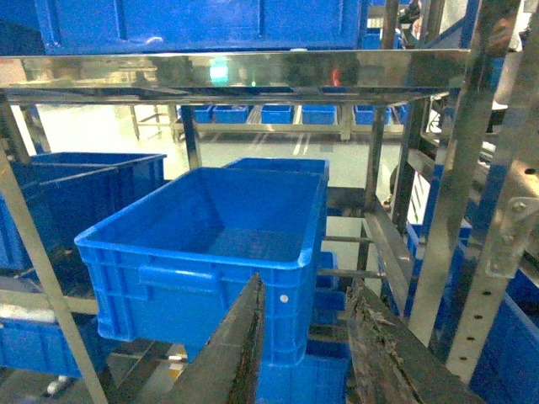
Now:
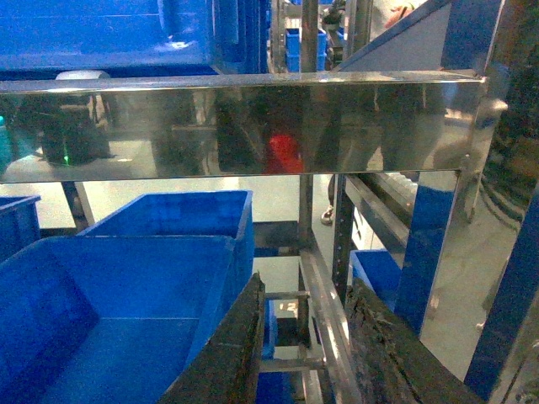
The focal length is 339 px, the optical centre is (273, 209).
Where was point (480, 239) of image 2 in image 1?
[469, 124]
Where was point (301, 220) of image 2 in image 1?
[367, 188]
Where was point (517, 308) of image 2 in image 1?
[498, 179]
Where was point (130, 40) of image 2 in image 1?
[319, 37]
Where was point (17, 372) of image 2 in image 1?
[181, 246]
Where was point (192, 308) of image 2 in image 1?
[288, 226]
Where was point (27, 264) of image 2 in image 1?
[190, 180]
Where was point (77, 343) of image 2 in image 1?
[212, 239]
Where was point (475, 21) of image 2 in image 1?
[469, 31]
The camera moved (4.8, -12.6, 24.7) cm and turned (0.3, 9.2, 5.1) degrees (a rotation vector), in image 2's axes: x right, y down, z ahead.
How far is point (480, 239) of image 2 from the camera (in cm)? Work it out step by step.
Match in image 1: (469, 124)
Lens distortion: small
Corrected for the turn = (469, 124) rotated by (-0.3, -9.2, -5.1) degrees = (394, 118)
Disparity in y = 118 - 239 = -121 px
Pixels from centre = 118 - 209 = -91 px
Depth = (focal length * move down - pixels from centre * move ahead) / disparity = (339 * (-12.6) - (-91) * 24.7) / (-121) = (-4271.4 - (-2247.7)) / (-121) = -2023.7 / (-121) = 16.7 cm
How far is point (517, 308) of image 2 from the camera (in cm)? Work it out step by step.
Match in image 1: (498, 179)
Lens distortion: small
Corrected for the turn = (498, 179) rotated by (-0.3, -9.2, -5.1) degrees = (423, 167)
Disparity in y = 167 - 308 = -141 px
Pixels from centre = 167 - 209 = -42 px
Depth = (focal length * move down - pixels from centre * move ahead) / disparity = (339 * (-12.6) - (-42) * 24.7) / (-141) = (-4271.4 - (-1037.4)) / (-141) = -3234 / (-141) = 22.9 cm
